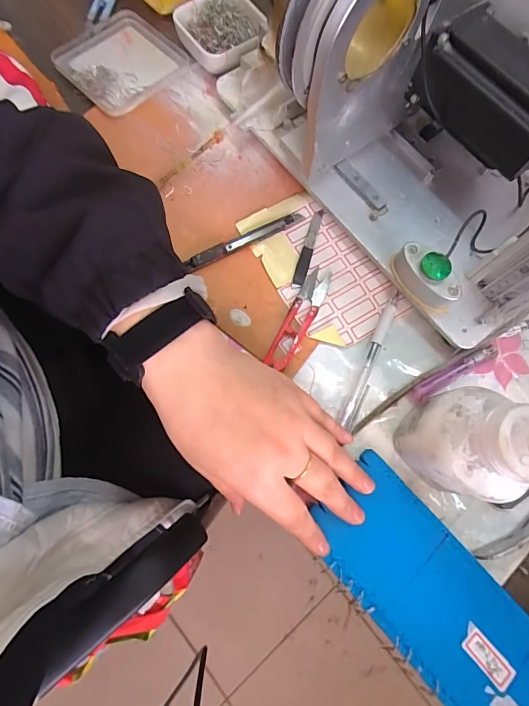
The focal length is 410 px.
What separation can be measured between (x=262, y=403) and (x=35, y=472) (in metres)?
0.190

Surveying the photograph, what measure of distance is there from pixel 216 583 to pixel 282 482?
788mm

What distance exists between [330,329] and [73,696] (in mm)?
954

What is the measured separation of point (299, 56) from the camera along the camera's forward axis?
24.0 centimetres

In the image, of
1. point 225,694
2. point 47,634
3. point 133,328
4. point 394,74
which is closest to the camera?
point 133,328

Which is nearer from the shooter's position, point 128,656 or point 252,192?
point 252,192

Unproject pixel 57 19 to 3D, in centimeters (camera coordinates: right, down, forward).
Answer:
(-23.0, -37.4, 42.2)

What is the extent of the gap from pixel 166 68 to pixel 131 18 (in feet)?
0.256

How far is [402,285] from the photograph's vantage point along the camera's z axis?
341mm

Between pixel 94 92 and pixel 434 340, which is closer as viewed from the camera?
pixel 434 340

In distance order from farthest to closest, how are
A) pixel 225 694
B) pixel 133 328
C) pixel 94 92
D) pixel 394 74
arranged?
pixel 225 694 > pixel 94 92 > pixel 394 74 > pixel 133 328

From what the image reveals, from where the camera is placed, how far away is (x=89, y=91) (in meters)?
0.388

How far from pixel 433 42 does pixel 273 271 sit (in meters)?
0.211

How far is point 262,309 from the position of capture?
0.350 m

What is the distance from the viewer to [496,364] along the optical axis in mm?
349

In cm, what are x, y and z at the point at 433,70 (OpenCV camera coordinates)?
(12.9, -21.8, 29.4)

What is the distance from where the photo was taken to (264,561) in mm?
927

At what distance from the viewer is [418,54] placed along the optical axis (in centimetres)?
29.2

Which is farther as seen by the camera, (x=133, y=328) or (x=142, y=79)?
(x=142, y=79)

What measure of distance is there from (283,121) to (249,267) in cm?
15.0

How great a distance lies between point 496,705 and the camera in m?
0.281

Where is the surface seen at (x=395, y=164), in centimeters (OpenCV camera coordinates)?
(12.4, -18.0, 37.0)

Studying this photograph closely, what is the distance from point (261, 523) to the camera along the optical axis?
939mm
